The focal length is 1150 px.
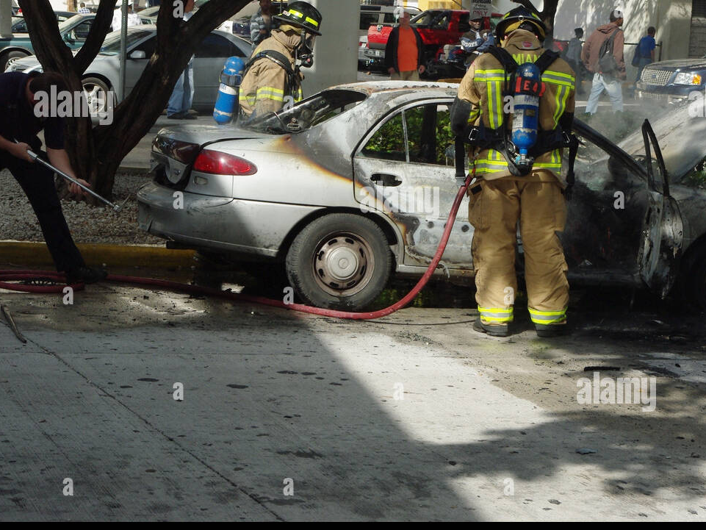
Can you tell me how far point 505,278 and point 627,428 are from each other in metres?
1.77

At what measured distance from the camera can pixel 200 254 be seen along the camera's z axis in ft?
28.3

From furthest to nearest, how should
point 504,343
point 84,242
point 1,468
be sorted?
point 84,242 → point 504,343 → point 1,468

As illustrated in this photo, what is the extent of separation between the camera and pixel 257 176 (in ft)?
23.8

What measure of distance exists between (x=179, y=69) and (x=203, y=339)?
384 centimetres

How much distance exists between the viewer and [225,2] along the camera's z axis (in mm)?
9709

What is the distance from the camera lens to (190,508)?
4129mm

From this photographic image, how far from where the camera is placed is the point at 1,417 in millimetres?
5021

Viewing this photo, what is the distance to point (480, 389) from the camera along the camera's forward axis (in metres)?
5.91

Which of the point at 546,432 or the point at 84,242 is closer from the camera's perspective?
the point at 546,432

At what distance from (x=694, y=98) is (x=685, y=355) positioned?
6.98 ft

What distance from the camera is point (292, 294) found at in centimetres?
755

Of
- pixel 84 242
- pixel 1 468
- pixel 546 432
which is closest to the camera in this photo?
pixel 1 468

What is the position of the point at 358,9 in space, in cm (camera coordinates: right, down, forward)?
(9, -434, 1948)

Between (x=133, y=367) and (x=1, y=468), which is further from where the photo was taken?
(x=133, y=367)

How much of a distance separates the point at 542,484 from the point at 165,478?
1481 millimetres

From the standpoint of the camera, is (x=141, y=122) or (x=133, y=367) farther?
(x=141, y=122)

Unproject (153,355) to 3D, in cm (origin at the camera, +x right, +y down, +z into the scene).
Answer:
(-106, 48, 618)

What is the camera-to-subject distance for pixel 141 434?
4904mm

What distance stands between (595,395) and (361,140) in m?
2.40

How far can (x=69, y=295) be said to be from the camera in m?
7.39

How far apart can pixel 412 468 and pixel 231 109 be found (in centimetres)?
678

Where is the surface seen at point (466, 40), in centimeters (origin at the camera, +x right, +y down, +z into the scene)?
(269, -534, 2719)
